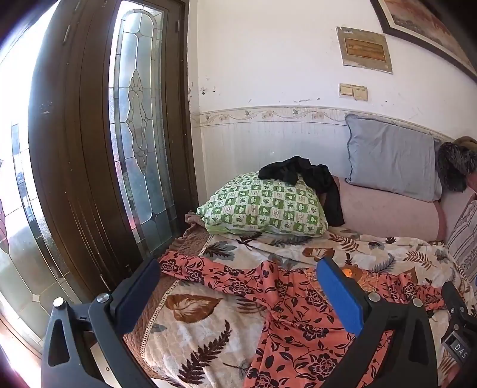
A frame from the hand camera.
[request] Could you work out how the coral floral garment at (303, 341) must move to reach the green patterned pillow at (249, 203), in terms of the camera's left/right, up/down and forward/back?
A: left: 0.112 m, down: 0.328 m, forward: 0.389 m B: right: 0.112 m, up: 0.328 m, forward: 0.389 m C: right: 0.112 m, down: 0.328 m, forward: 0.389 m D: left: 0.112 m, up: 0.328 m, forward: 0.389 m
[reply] D
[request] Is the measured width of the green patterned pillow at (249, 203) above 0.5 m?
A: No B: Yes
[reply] A
